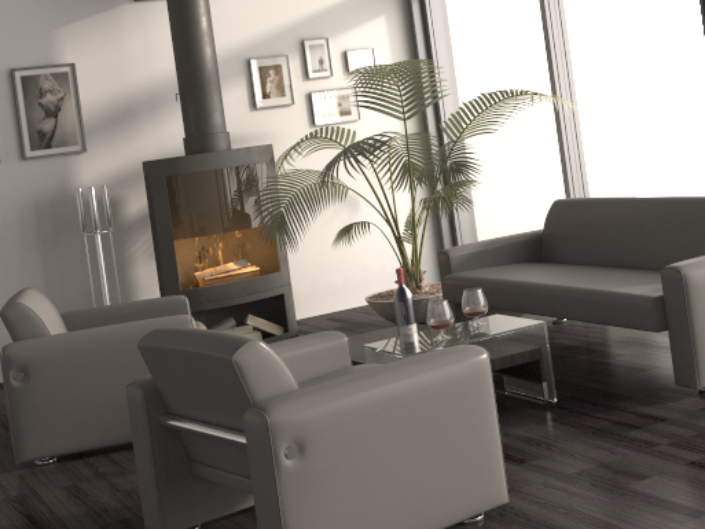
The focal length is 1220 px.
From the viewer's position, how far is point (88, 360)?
5457 mm

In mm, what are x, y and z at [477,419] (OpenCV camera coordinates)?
(390, 478, 3846)

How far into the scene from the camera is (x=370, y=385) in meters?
3.63

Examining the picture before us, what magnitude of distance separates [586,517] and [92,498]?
79.4 inches

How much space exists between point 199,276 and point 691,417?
379 cm

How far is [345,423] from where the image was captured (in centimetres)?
357

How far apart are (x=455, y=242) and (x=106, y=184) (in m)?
2.66

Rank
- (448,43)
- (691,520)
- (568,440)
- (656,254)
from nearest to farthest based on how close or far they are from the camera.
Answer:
(691,520), (568,440), (656,254), (448,43)

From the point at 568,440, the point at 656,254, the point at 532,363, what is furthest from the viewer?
the point at 656,254

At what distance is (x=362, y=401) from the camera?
3.60m

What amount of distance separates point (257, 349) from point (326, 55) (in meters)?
5.28

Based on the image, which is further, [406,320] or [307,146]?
[307,146]

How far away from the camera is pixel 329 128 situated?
28.3 ft

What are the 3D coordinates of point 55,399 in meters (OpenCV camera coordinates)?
(-1.28, 0.57, 5.45)

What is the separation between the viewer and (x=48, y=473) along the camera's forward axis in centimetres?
535

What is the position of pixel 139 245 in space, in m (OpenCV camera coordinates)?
(-1.39, -0.13, 8.11)

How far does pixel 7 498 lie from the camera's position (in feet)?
16.6

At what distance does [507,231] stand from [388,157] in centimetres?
127

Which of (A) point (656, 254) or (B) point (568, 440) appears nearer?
(B) point (568, 440)

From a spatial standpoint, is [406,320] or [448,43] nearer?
[406,320]

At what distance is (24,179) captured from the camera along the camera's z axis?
7.78m

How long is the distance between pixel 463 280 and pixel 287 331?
76.8 inches

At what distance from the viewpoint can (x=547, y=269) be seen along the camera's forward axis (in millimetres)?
6244
